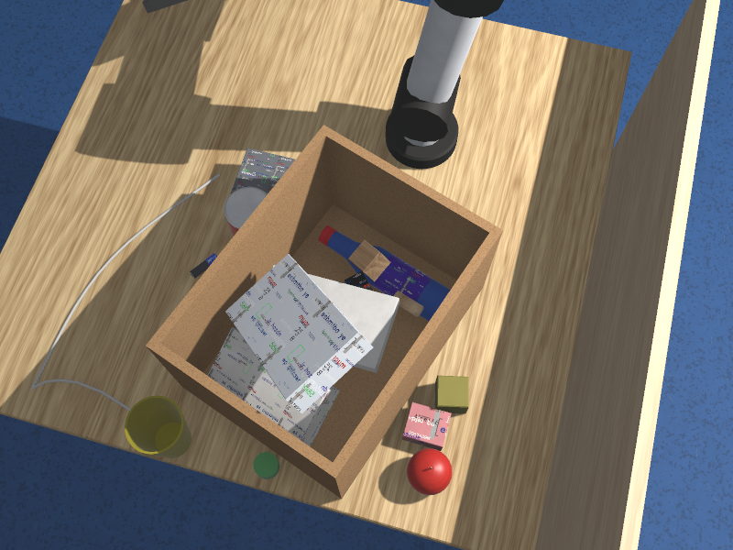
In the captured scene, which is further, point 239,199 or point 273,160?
point 273,160

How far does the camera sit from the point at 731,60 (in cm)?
255.6

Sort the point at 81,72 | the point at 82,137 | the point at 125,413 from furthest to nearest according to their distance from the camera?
the point at 81,72
the point at 82,137
the point at 125,413

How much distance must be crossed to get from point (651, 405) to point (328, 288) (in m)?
0.46

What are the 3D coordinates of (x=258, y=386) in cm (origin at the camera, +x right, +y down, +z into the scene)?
(-15.3, 15.9, 115.9)

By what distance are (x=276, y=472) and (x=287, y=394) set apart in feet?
0.81

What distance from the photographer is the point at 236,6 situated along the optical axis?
1527 mm

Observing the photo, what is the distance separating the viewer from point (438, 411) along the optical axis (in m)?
1.21

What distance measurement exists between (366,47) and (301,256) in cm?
43.0

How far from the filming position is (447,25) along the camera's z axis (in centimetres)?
107.8

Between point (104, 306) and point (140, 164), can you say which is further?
point (140, 164)

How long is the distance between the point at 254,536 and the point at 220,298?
1081 mm

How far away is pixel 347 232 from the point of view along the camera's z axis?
1.35 m

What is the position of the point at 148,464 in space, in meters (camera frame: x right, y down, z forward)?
(-0.562, 0.489, 2.104)

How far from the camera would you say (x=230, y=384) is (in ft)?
3.87

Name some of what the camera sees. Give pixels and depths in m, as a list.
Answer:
- block (452, 394): 1.203 m
- cylinder (266, 466): 1.189 m

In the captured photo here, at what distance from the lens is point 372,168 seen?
1.16m

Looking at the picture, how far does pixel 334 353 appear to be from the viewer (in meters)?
1.00
